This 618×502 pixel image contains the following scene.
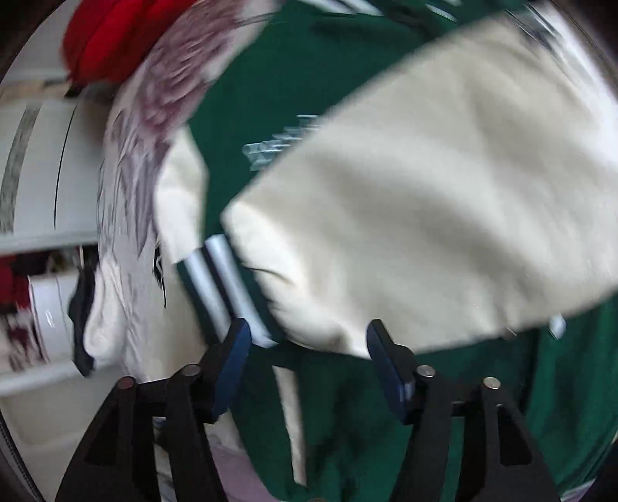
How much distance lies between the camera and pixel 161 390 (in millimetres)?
62

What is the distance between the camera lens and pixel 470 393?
0.058 metres

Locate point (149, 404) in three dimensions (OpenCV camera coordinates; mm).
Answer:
(-52, 46, 54)

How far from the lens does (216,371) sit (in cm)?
7.2

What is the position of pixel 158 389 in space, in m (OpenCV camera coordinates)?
(-0.052, 0.044, 0.062)

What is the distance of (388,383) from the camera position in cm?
7.4

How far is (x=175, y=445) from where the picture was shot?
0.123 feet

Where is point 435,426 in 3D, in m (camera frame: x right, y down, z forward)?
(0.033, 0.043, 0.044)

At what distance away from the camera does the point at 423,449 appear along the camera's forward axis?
0.038 m

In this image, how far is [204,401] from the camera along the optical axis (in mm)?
60

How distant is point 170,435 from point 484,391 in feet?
0.310

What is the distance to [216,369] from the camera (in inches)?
2.86

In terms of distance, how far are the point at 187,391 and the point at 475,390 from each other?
3.75 inches

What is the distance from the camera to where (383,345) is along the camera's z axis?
8.5 cm
